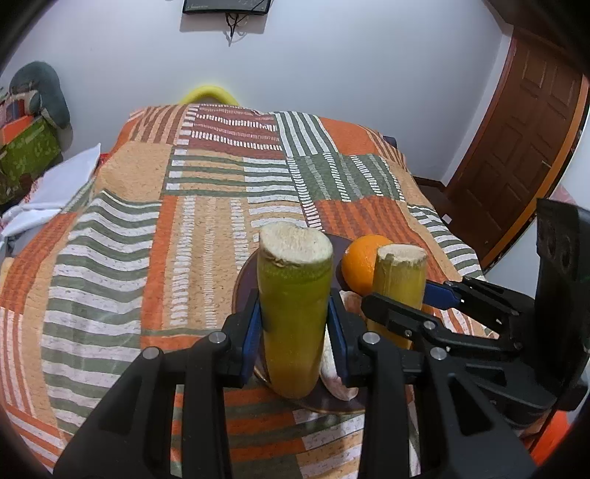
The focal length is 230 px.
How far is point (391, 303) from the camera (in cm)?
12.1
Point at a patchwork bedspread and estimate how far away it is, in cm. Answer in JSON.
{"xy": [140, 263], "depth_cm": 19.0}
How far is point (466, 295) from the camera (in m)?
0.13
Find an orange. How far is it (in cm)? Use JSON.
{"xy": [357, 265], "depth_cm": 21.1}
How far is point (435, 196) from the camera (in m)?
1.79
